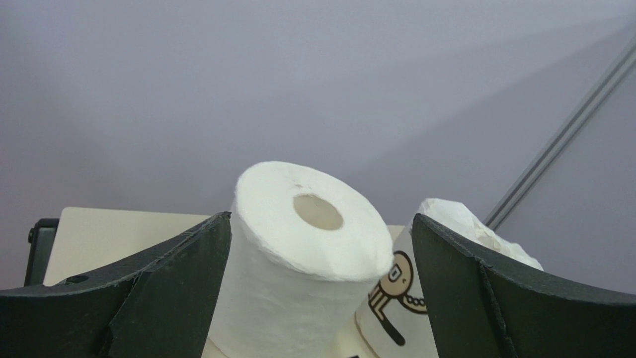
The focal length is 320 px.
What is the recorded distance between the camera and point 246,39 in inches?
15.39

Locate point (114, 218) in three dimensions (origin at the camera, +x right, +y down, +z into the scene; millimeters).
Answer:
(-170, 30, 261)

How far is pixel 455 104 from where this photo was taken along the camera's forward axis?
579 millimetres

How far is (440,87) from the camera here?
54.4 cm

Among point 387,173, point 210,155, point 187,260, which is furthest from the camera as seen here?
point 387,173

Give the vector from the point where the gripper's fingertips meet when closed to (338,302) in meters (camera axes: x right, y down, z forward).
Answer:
(0.010, 0.050, 0.035)

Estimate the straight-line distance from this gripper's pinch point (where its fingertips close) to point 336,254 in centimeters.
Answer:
4.5

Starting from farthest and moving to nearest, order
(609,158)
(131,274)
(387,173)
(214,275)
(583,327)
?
(609,158) → (387,173) → (214,275) → (131,274) → (583,327)

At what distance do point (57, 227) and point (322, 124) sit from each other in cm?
35.2

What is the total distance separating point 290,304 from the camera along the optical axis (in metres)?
0.18

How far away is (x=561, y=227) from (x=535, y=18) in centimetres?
46.8

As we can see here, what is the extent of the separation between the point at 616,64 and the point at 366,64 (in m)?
0.58

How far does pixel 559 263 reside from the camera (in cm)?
72.2

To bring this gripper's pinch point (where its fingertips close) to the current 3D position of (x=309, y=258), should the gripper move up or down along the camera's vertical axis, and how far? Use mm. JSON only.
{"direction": "down", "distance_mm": 22}

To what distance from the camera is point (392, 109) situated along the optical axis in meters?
0.54

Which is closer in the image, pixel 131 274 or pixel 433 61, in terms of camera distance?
pixel 131 274

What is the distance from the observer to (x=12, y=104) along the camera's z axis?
1.107ft

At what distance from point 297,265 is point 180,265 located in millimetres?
81

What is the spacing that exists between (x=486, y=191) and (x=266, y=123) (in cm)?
59.1

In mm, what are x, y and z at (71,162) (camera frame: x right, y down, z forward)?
(-309, -24, 393)

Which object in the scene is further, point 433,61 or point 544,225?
point 544,225

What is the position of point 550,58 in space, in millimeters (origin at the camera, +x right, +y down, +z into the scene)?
(426, -230, 596)

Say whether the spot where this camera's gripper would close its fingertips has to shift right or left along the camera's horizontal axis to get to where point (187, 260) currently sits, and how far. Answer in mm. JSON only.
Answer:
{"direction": "left", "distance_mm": 41}

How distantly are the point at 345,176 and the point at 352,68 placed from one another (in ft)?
0.64

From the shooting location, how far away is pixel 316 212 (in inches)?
8.62

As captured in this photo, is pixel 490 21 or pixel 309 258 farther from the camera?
pixel 490 21

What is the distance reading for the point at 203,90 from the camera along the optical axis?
0.41 metres
